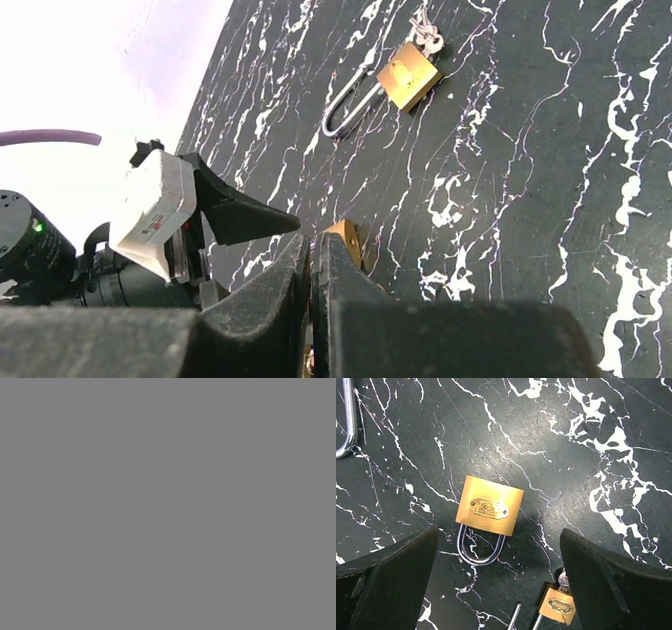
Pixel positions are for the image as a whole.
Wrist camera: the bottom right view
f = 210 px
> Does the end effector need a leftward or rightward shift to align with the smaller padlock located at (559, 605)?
Right.
